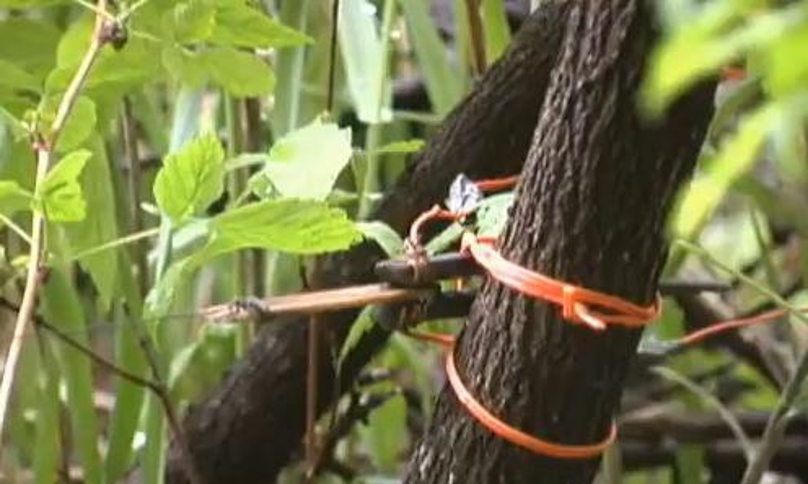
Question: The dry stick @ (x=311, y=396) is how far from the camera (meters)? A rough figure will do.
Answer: Close to 1.44 meters.

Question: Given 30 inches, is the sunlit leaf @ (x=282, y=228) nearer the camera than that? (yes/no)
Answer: No

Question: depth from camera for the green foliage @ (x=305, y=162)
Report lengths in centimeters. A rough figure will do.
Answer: The camera is 116 centimeters from the green foliage @ (x=305, y=162).

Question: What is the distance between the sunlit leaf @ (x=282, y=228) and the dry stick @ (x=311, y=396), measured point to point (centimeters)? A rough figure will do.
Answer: Best guess: 34 centimeters.

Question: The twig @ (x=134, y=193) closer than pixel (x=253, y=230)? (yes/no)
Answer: No

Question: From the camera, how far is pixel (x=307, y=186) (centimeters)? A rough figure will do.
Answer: Close to 115 centimeters.

